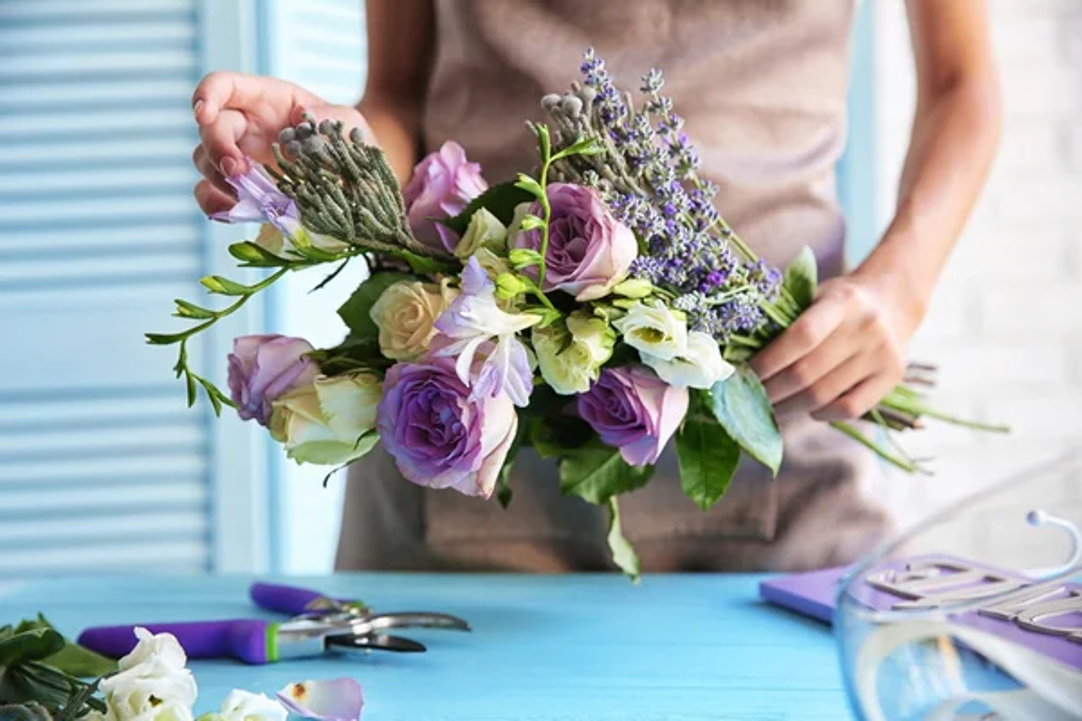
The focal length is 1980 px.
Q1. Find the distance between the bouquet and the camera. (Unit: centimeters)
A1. Roughly 102.9 cm

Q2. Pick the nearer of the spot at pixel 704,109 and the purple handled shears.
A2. The purple handled shears

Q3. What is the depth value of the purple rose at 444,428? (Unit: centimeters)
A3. Roughly 102.7 cm

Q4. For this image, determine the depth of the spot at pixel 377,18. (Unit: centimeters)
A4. Roughly 150.9 cm

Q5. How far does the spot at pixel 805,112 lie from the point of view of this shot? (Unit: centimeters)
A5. Roughly 143.7 cm

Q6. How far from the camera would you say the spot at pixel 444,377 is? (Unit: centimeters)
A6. Roughly 101.5 cm

